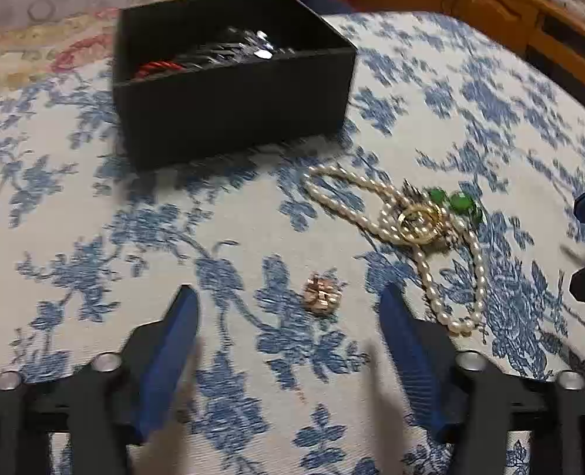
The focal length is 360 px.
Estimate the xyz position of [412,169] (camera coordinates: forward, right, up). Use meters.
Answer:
(0.202, 0.070, 0.039)

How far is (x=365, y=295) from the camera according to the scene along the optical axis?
15.4 cm

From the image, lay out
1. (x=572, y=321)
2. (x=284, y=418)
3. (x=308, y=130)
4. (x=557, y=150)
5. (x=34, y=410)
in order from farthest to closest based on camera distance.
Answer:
1. (x=557, y=150)
2. (x=308, y=130)
3. (x=572, y=321)
4. (x=284, y=418)
5. (x=34, y=410)

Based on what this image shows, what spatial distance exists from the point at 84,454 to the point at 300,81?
180 mm

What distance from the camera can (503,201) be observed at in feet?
0.63

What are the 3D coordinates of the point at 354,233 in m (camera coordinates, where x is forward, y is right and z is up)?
(0.174, 0.030, 0.002)

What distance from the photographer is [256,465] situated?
4.33 inches

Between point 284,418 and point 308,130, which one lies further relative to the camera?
point 308,130

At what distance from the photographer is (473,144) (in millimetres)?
222

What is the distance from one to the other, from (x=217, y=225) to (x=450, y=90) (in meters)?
0.23

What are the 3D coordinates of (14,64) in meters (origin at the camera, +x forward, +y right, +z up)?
(0.761, -0.851, 0.498)

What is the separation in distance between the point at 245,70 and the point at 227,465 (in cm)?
16.8

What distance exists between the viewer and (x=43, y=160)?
18.9 centimetres

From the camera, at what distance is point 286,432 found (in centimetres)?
11.8

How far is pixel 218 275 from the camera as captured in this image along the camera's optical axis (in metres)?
0.15

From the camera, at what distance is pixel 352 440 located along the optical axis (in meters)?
0.12

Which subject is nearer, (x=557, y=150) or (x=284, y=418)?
(x=284, y=418)

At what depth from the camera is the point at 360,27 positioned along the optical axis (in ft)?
1.08

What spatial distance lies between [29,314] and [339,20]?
37.9cm

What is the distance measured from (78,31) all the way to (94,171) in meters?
1.13

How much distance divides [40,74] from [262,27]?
888mm

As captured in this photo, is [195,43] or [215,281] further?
[195,43]

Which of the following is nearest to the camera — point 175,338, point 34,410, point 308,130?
point 34,410
